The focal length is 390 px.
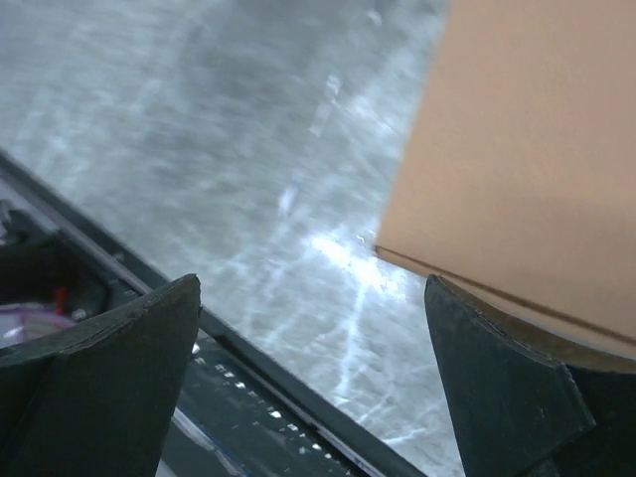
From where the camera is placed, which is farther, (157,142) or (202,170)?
(157,142)

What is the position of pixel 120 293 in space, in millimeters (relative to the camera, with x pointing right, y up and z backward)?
(-202, -56, -383)

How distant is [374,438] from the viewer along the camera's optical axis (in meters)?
0.27

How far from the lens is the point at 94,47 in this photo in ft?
1.32

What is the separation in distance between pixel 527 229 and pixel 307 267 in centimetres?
15.8

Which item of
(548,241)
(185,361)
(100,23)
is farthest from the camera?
(100,23)

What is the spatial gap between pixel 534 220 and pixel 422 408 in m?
0.15

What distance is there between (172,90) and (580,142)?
32.4 cm

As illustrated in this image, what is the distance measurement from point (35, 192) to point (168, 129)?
0.756 feet

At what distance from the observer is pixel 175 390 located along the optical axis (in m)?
0.12

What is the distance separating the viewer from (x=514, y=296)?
0.551 ft

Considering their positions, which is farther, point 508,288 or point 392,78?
point 392,78

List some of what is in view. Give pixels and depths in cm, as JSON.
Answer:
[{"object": "paper box", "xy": [537, 138], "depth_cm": 16.3}]

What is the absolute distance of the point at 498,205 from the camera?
17.1 centimetres

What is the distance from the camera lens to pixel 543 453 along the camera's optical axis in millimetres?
70

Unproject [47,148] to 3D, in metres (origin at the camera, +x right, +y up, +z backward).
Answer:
(-0.320, 0.101, -0.444)

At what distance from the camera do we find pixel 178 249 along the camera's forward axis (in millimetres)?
347

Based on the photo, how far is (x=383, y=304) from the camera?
0.26 metres
